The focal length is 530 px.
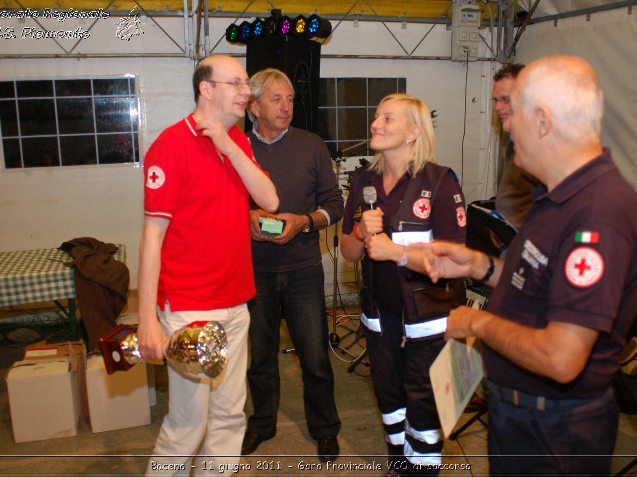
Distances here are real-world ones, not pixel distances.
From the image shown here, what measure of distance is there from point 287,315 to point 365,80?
150 inches

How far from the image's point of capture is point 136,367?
3.56 meters

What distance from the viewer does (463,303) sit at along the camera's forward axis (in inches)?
103

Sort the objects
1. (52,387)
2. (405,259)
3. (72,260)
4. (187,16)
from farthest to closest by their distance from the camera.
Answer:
(187,16), (72,260), (52,387), (405,259)

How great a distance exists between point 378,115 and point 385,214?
466 millimetres

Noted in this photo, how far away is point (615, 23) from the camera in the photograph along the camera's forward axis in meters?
4.80

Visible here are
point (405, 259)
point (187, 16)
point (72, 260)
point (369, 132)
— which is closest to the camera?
point (405, 259)

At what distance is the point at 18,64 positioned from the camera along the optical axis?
5.19 meters

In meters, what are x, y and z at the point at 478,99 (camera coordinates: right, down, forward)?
(1.94, -1.68, 6.42)

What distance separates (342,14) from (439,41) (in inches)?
49.5

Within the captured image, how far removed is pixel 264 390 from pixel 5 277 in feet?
6.98

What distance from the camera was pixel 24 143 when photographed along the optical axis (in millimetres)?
5396

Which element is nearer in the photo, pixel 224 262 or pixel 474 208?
pixel 224 262

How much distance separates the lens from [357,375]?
431cm

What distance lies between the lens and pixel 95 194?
219 inches

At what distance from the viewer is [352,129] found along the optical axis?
20.4 feet

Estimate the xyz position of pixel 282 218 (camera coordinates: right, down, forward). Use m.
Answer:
(-0.19, -0.10, 2.82)

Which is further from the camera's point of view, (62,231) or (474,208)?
(62,231)

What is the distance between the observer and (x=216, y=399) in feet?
7.66

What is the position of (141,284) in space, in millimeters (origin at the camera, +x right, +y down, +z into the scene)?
(-687, 180, 2041)

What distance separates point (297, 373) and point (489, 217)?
6.56 feet

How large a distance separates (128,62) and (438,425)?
467cm
